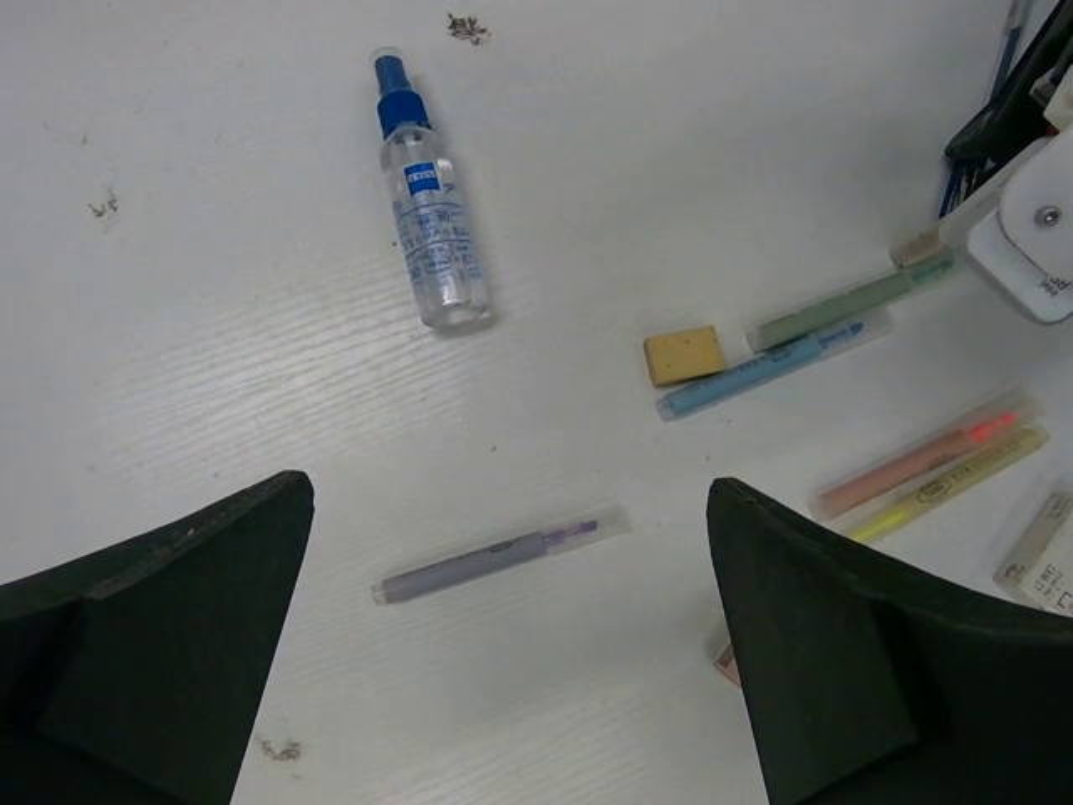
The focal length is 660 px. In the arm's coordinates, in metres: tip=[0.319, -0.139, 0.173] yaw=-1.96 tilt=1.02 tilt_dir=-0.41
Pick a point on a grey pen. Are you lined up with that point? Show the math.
Grey pen: at (579, 532)
Where the gripper would land, going straight down: (506, 496)
Gap right in the picture ~ 0.034 m
Gap up in the picture ~ -0.015 m
Picture right, in the arm's axes = (cos(yaw), sin(yaw)) = (cos(-1.96), sin(-1.96)) = (-0.379, -0.925)
Picture up, in the arm's axes = (-sin(yaw), cos(yaw)) = (0.925, -0.379)
Move = gap right * picture right + gap up * picture up = 0.034 * (-0.379, -0.925) + (-0.015) * (0.925, -0.379) = (-0.027, -0.026) m
New position = tip + move = (0.319, -0.139) + (-0.027, -0.026) = (0.292, -0.165) m
Length of the move = sqrt((-0.027)**2 + (-0.026)**2) = 0.037 m
Lined up (within 0.02 m)? 0.037 >= 0.02, so no
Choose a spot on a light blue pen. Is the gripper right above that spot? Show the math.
Light blue pen: at (829, 342)
Where the gripper would land, going straight down: (506, 496)
Gap right in the picture ~ 0.151 m
Gap up in the picture ~ 0.074 m
Picture right, in the arm's axes = (cos(yaw), sin(yaw)) = (cos(-1.96), sin(-1.96)) = (-0.379, -0.925)
Picture up, in the arm's axes = (-sin(yaw), cos(yaw)) = (0.925, -0.379)
Move = gap right * picture right + gap up * picture up = 0.151 * (-0.379, -0.925) + 0.074 * (0.925, -0.379) = (0.011, -0.168) m
New position = tip + move = (0.319, -0.139) + (0.011, -0.168) = (0.330, -0.307) m
Length of the move = sqrt(0.011**2 + (-0.168)**2) = 0.168 m
Lined up (within 0.02 m)? 0.168 >= 0.02, so no
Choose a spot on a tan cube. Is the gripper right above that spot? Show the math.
Tan cube: at (679, 356)
Where the gripper would land, going straight down: (506, 496)
Gap right in the picture ~ 0.079 m
Gap up in the picture ~ 0.065 m
Picture right, in the arm's axes = (cos(yaw), sin(yaw)) = (cos(-1.96), sin(-1.96)) = (-0.379, -0.925)
Picture up, in the arm's axes = (-sin(yaw), cos(yaw)) = (0.925, -0.379)
Move = gap right * picture right + gap up * picture up = 0.079 * (-0.379, -0.925) + 0.065 * (0.925, -0.379) = (0.030, -0.098) m
New position = tip + move = (0.319, -0.139) + (0.030, -0.098) = (0.349, -0.237) m
Length of the move = sqrt(0.030**2 + (-0.098)**2) = 0.102 m
Lined up (within 0.02 m)? 0.102 >= 0.02, so no
